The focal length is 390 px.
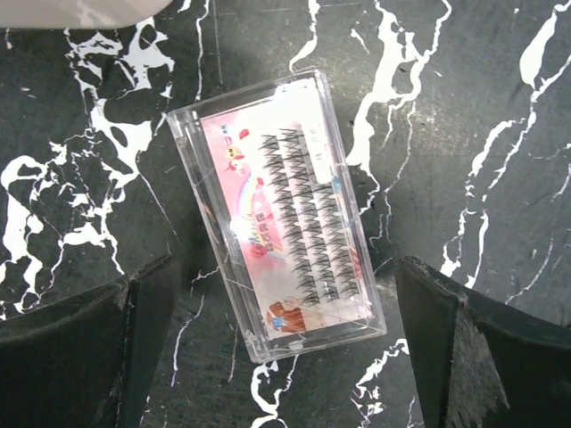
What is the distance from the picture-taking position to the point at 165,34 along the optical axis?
16.1cm

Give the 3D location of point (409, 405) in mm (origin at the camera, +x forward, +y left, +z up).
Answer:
(193, -63, -98)

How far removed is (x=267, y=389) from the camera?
0.196 meters

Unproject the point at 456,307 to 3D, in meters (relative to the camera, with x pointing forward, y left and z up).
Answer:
(0.090, -0.041, -0.022)

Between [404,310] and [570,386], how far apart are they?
0.276 ft

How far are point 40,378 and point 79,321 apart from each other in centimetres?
1.5

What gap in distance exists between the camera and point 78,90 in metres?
0.168

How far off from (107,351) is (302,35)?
5.22 inches

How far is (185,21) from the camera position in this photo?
15.9 cm

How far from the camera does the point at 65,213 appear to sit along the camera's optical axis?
181mm

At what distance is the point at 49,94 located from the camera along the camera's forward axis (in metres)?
0.170

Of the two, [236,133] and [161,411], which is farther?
[161,411]

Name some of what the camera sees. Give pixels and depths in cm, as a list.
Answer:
- rectangular multicolour palette [279, 214]: 17.4 cm

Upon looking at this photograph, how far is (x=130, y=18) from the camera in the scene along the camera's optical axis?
0.525 ft

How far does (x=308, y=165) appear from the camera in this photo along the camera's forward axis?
168 millimetres

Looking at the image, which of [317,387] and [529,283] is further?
[317,387]

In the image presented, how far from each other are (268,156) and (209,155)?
2.5cm

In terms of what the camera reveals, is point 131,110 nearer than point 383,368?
Yes
